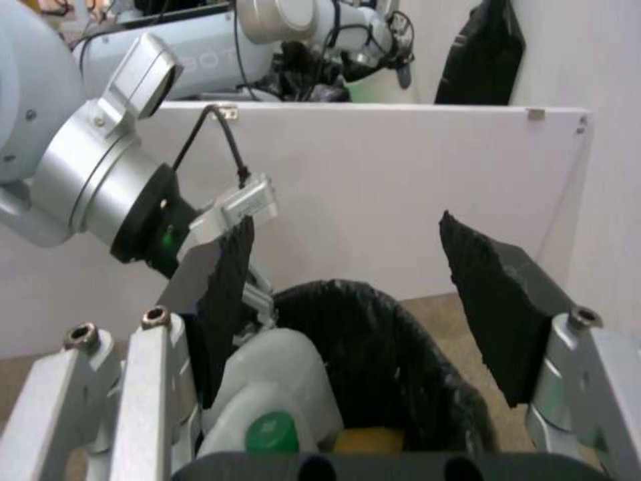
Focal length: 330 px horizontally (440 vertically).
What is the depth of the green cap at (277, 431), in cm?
26.3
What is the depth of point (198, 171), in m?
0.601
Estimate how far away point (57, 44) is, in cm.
23.3
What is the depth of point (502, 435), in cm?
64.9
